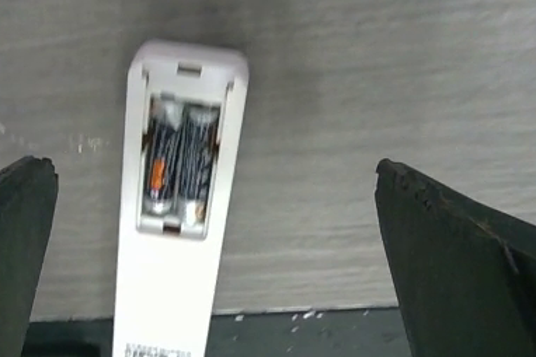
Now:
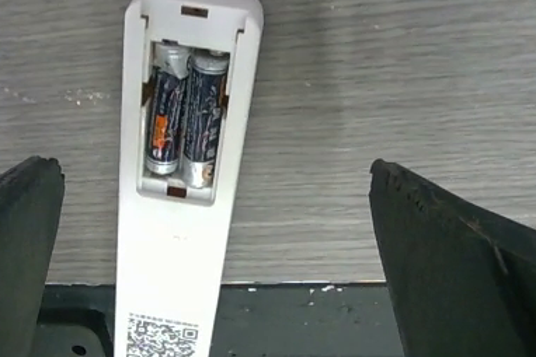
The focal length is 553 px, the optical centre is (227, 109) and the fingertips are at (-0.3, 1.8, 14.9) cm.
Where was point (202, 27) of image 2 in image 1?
[196, 83]
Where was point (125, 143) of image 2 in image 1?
[126, 184]
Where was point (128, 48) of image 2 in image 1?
[130, 102]
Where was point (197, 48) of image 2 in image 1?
[191, 102]
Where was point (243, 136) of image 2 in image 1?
[232, 176]
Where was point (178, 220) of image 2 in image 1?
[173, 253]
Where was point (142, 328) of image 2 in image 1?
out of view
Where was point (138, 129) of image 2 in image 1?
[137, 172]
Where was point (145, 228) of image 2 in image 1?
[143, 261]
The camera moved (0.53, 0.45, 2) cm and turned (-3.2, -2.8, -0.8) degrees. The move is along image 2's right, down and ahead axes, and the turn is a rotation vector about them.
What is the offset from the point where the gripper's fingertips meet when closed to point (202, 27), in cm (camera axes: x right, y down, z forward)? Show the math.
In image 1: (196, 83)
Lens distortion: small
With the camera's turn undone = (196, 83) rotated by (3.2, 2.8, 0.8) degrees = (224, 52)
Disparity in y = 52 - 27 = 25 px
Pixels from centre = 52 - 109 = -57 px
Depth = (focal length * move down - pixels from centre * move ahead) / disparity = (553 * 0.45 - (-57) * 2) / 25 = (248.85 - (-114)) / 25 = 362.85 / 25 = 14.5 cm
Right of the camera = (x - centre x) * depth / focal length = (202 - 227) * 14.5 / 553 = -0.7 cm
Down from the camera = (y - centre y) * depth / focal length = (27 - 109) * 14.5 / 553 = -2.2 cm
From the fingertips = (right, down, depth) - fingertips = (-0.7, -2.2, 14.5) - (-0.3, 1.8, 14.9) = (-0.4, -4.0, -0.4) cm
Between the fingers? no
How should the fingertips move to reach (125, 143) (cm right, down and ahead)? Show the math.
In image 1: (126, 184)
Lens distortion: small
With the camera's turn undone = (126, 184) rotated by (3.2, 2.8, 0.8) degrees = (153, 151)
Disparity in x = 153 - 125 = 28 px
Pixels from centre = 153 - 227 = -74 px
Depth = (focal length * move right - pixels from centre * move ahead) / disparity = (553 * 0.53 - (-74) * 2) / 28 = (293.09 - (-148)) / 28 = 441.09 / 28 = 15.8 cm
Right of the camera = (x - centre x) * depth / focal length = (125 - 227) * 15.8 / 553 = -2.9 cm
Down from the camera = (y - centre y) * depth / focal length = (143 - 109) * 15.8 / 553 = 1.0 cm
From the fingertips = (right, down, depth) - fingertips = (-2.9, 1.0, 15.8) - (-0.3, 1.8, 14.9) = (-2.6, -0.8, 0.9) cm
Between the fingers? maybe
